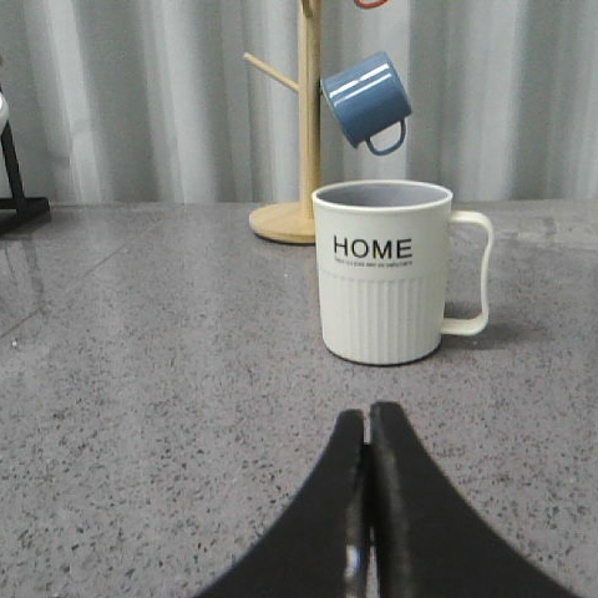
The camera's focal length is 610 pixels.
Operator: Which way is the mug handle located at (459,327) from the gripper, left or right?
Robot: right
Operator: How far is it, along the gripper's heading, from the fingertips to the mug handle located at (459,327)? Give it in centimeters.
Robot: ~25.5 centimeters
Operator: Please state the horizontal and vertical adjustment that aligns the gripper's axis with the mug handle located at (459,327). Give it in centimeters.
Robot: 5.7 centimeters right, 9.0 centimeters down
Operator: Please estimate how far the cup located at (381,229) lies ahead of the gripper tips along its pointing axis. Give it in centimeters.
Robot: ~22.5 centimeters
